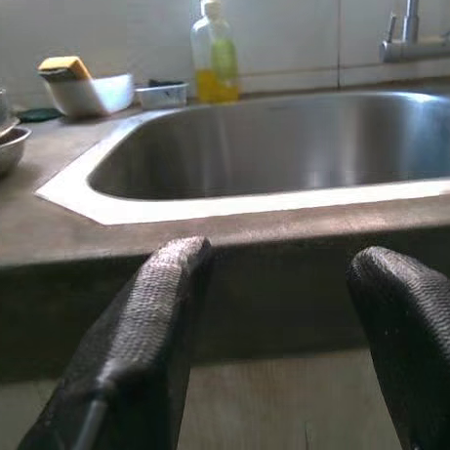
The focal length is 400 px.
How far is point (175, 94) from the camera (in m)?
0.628
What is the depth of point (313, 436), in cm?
28.1
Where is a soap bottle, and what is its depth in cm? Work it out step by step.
Location: (214, 55)
Opposite edges: (191, 45), (233, 42)
Apparent size = sqrt((233 - 191)^2 + (45 - 42)^2) = 42 px
True size ≈ 6.7 cm
Depth = focal length * true size / apparent size = 400 * 6.7 / 42 = 63.8 cm
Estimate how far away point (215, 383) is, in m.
0.251
